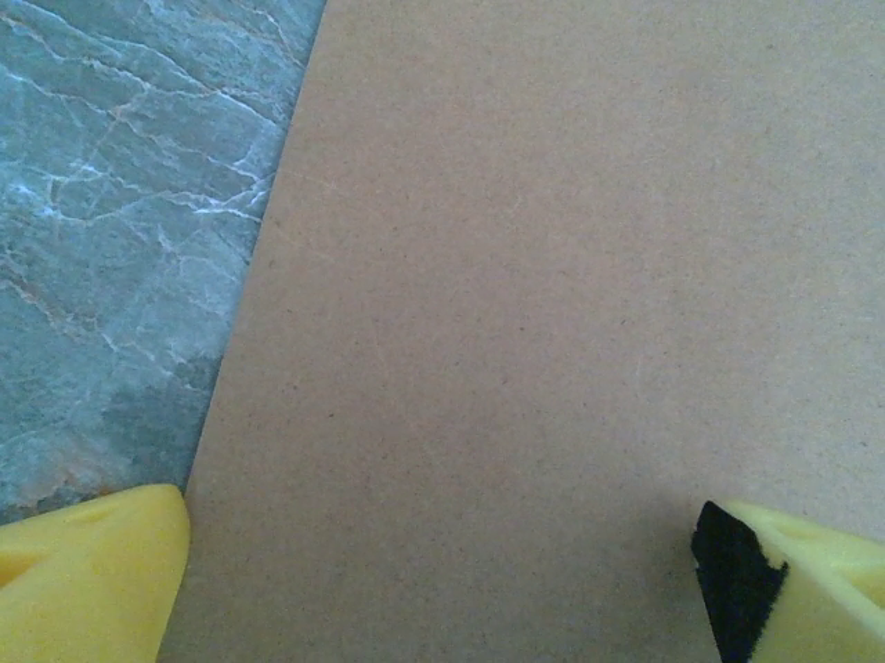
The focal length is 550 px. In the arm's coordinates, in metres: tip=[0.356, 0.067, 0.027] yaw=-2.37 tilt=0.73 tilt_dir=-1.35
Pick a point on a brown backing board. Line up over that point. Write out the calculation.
Brown backing board: at (563, 300)
Going straight down, the gripper lands at: (412, 519)
Error right in the picture ~ 0.033 m
Error up in the picture ~ 0.045 m
Picture right, in the arm's axes = (cos(yaw), sin(yaw)) = (cos(-2.37), sin(-2.37)) = (-0.717, -0.697)
Picture up, in the arm's axes = (-sin(yaw), cos(yaw)) = (0.697, -0.717)
Move = error right * picture right + error up * picture up = 0.033 * (-0.717, -0.697) + 0.045 * (0.697, -0.717) = (0.008, -0.055) m
Goal = tip + move = (0.356, 0.067) + (0.008, -0.055) = (0.364, 0.012) m
Length of the move = sqrt(0.008**2 + (-0.055)**2) = 0.056 m
Already lined up (within 0.02 m)? 0.056 >= 0.02, so no
